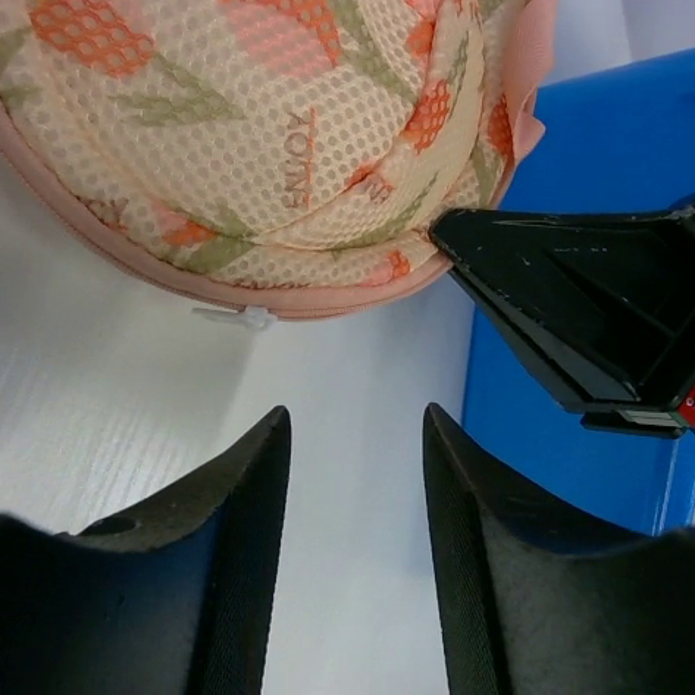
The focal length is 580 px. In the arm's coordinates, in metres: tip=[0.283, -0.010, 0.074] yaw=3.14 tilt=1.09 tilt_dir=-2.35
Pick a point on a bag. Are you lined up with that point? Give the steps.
Bag: pixel (256, 147)
Going straight down, the gripper lands at: (182, 377)
Gap right in the image ≈ -0.014 m, ignoring height (the point only appears right of the landing spot because of the viewpoint)
Gap up in the image ≈ 0.067 m
Image right, in the arm's axes = (cos(yaw), sin(yaw)) = (cos(3.14), sin(3.14)) = (-1.000, 0.002)
Image up, in the arm's axes = (-sin(yaw), cos(yaw)) = (-0.002, -1.000)
Move = gap right × image right + gap up × image up = -0.014 × (-1.000, 0.002) + 0.067 × (-0.002, -1.000) = (0.014, -0.067) m
Goal = tip + move = (0.283, -0.010) + (0.014, -0.067) = (0.297, -0.077) m
Distance to move = √(0.014² + (-0.067)²) = 0.068 m
Lined up (within 0.02 m)? 0.068 ≥ 0.02, so no
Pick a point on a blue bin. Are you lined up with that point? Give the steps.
Blue bin: pixel (625, 144)
Going straight down, the gripper lands at: (182, 377)
Gap right in the image ≈ 0.233 m
Gap up in the image ≈ 0.092 m
Image right, in the arm's axes = (cos(yaw), sin(yaw)) = (cos(3.14), sin(3.14)) = (-1.000, 0.002)
Image up, in the arm's axes = (-sin(yaw), cos(yaw)) = (-0.002, -1.000)
Move = gap right × image right + gap up × image up = 0.233 × (-1.000, 0.002) + 0.092 × (-0.002, -1.000) = (-0.233, -0.092) m
Goal = tip + move = (0.283, -0.010) + (-0.233, -0.092) = (0.050, -0.102) m
Distance to move = √((-0.233)² + (-0.092)²) = 0.251 m
Lined up (within 0.02 m)? 0.251 ≥ 0.02, so no
